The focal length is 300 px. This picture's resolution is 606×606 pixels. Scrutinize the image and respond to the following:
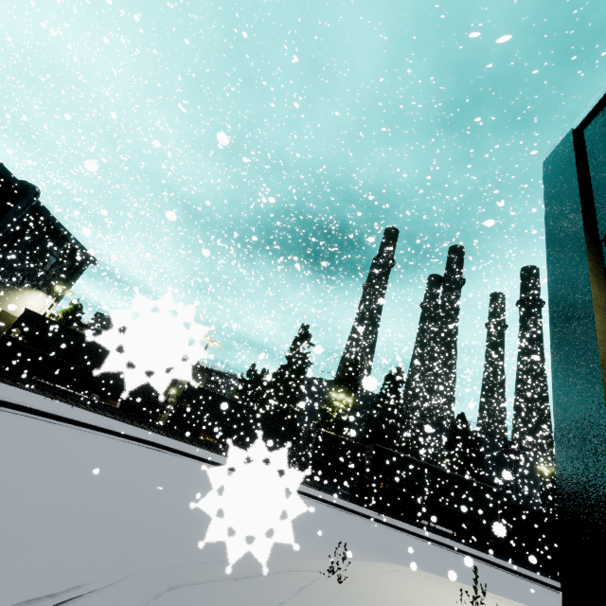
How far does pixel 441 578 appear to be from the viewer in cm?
808

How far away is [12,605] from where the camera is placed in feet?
7.34

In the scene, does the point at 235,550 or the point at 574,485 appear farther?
the point at 574,485

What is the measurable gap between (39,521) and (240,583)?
103 inches

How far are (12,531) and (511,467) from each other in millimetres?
54008

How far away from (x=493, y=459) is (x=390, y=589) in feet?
156

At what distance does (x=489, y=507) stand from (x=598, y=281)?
1208 inches

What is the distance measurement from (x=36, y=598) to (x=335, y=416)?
119 ft

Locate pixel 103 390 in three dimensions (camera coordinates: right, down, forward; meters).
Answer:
(-15.73, 6.91, 23.91)

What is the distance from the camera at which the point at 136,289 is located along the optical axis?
0.36m

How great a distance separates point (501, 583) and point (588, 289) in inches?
645

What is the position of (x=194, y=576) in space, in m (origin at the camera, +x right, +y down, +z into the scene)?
(-1.12, 2.81, 3.12)

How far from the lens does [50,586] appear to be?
2684 mm

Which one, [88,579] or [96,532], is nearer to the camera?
[88,579]

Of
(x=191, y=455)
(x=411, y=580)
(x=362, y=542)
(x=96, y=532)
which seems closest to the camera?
(x=96, y=532)

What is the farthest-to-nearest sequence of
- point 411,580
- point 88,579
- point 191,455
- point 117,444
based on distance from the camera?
point 191,455
point 117,444
point 411,580
point 88,579

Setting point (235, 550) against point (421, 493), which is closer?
point (235, 550)

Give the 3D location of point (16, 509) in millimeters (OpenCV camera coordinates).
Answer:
(-3600, 2601, 3809)

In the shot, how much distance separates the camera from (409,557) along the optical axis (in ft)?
37.6

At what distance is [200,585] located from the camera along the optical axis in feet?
10.0

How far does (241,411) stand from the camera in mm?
29328

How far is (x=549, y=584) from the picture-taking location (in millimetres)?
18188

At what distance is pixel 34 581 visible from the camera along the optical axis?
2.67m
